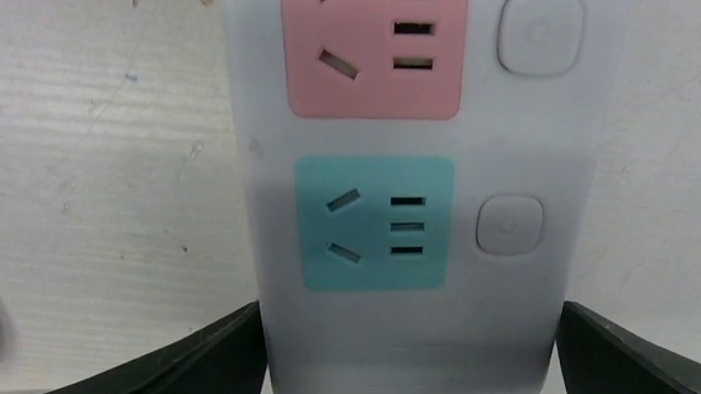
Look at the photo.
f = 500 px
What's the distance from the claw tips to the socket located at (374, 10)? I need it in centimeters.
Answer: 9 cm.
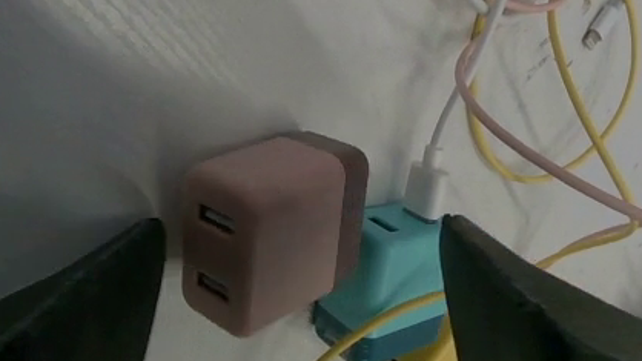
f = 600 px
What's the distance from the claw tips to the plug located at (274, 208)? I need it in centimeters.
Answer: 2 cm.
